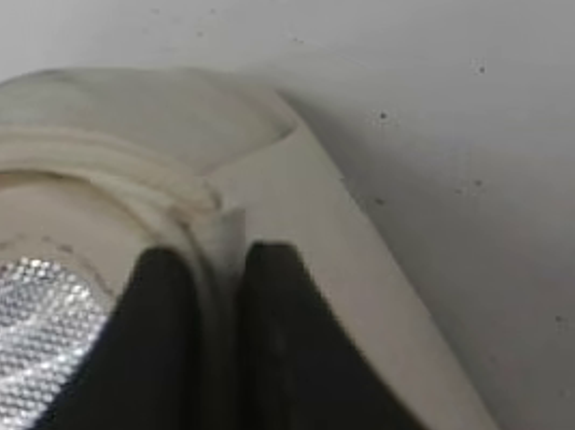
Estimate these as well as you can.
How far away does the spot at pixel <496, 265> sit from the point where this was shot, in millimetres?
About 259 millimetres from the camera.

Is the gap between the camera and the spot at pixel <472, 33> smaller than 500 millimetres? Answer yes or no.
yes

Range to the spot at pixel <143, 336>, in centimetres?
Roughly 10 centimetres.

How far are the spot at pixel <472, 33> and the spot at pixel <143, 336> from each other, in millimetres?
Roughly 176 millimetres.

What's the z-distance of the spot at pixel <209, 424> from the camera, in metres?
Somewhere near 0.11 metres.

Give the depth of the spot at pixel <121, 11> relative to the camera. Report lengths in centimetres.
Estimated at 27 centimetres.

